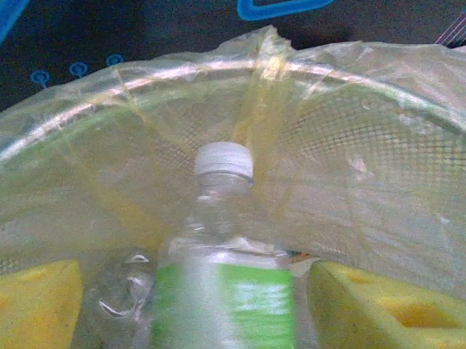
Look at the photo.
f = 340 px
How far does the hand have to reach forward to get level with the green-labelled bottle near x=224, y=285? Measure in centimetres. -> Roughly 1.0 cm
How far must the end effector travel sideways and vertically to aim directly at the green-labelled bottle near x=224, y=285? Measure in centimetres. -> 1.0 cm right, then 1.4 cm down
